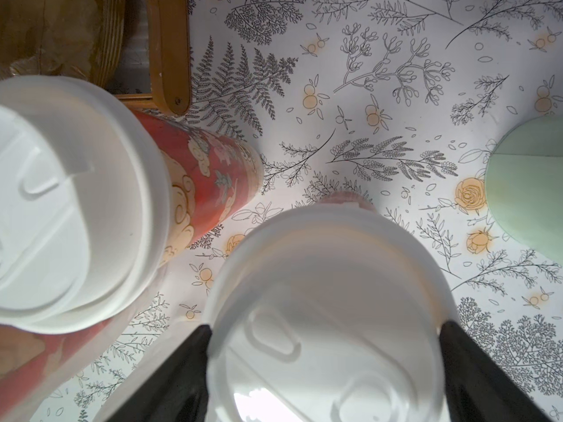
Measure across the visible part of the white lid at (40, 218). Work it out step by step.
Physical size ≈ 8.6 cm
Edges: (40, 76), (40, 331)
Size in pixels = 331 − 76 = 255 px
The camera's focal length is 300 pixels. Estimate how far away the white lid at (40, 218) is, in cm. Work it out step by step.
Distance = focal length × physical size ÷ size in pixels = 300 × 8.6 ÷ 255 = 10.1 cm
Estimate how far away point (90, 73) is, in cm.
23.6
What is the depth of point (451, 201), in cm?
25.8
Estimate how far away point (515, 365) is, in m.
0.261
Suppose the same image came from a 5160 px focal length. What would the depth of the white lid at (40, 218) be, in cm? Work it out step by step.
Distance = focal length × physical size ÷ size in pixels = 5160 × 8.6 ÷ 255 = 174.0 cm
